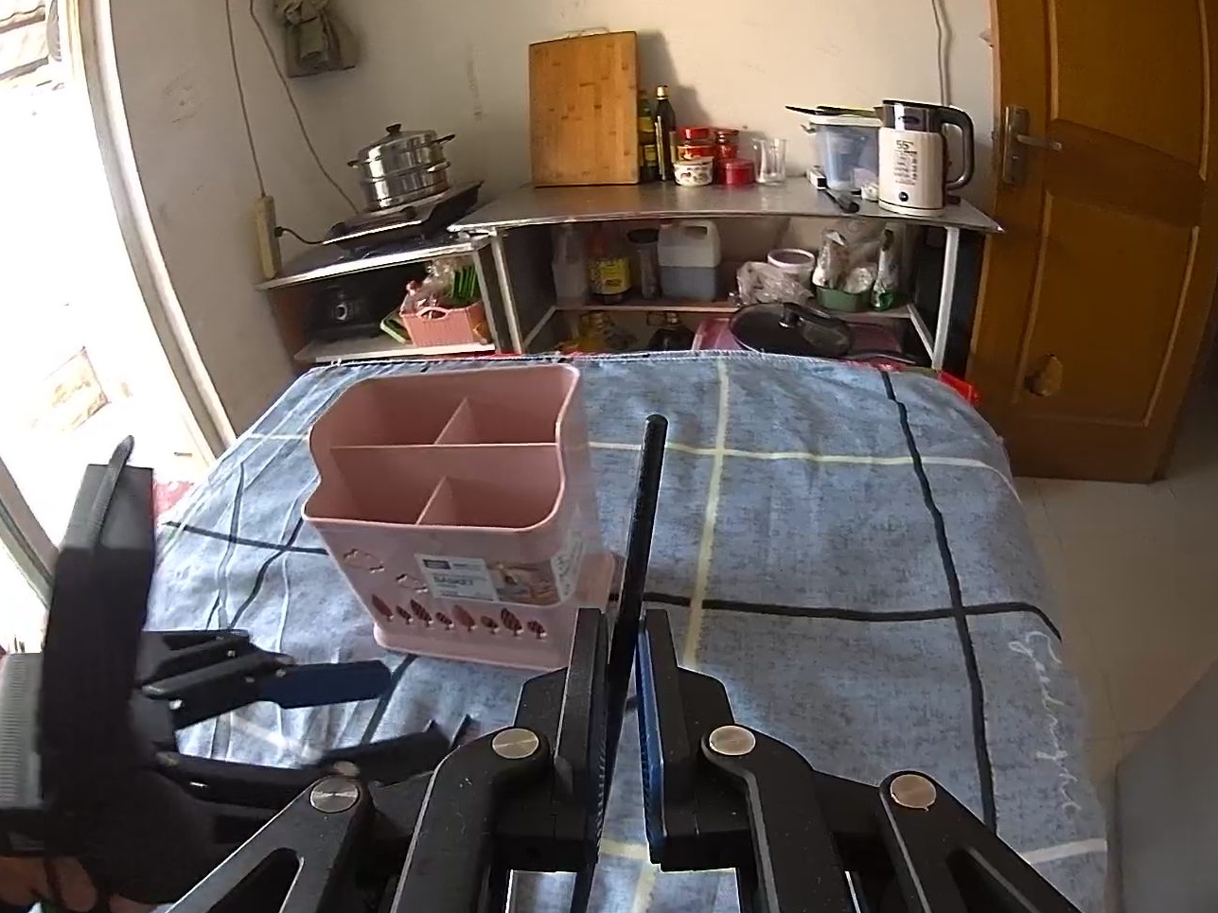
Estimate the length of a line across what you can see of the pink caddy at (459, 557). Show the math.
Real size ≈ 17.1 cm
Edge pixels: (438, 373), (471, 661)
Size in the image = sqrt((471 - 438)^2 + (661 - 373)^2) = 290 px
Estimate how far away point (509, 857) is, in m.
0.066
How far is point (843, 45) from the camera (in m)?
1.105
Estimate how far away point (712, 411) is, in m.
0.505
